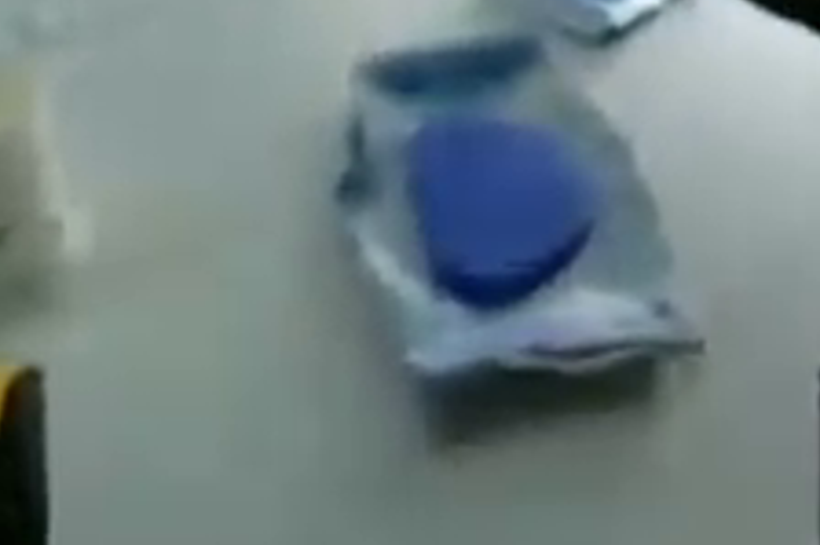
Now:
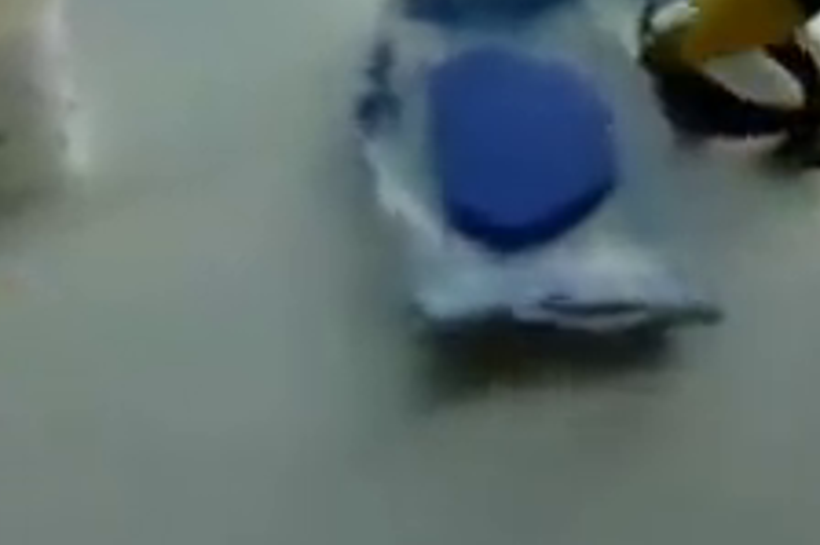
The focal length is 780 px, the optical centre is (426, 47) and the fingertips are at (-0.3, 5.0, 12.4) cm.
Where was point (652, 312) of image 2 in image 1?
[635, 350]
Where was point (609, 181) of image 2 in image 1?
[585, 230]
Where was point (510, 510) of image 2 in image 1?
out of view
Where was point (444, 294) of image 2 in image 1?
[434, 352]
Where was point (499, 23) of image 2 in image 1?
[467, 90]
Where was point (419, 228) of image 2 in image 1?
[405, 293]
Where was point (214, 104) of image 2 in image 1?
[200, 189]
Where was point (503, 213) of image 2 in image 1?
[486, 271]
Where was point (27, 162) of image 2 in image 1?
[27, 257]
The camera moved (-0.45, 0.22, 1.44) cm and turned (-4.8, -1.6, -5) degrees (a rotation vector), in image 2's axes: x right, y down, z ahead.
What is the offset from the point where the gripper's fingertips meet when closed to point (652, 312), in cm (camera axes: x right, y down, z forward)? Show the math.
Match in image 1: (635, 350)
Lens distortion: too large to triangulate
Depth by eye ≈ 23.3 cm
Right of the camera ≈ 7.3 cm
Down from the camera ≈ 8.5 cm
From the fingertips = (right, down, depth) - fingertips = (7.3, 8.5, 23.3) - (-0.3, 5.0, 12.4) = (7.6, 3.5, 10.9) cm
Would the fingertips close on that exact spot? no
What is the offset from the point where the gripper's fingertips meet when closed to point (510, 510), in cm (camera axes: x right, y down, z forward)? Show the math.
Match in image 1: out of view, so can't triangulate
Depth by eye ≈ 19.4 cm
Right of the camera ≈ 2.4 cm
Down from the camera ≈ 13.3 cm
From the fingertips = (right, down, depth) - fingertips = (2.4, 13.3, 19.4) - (-0.3, 5.0, 12.4) = (2.7, 8.3, 7.0) cm
Would the fingertips close on that exact spot? no
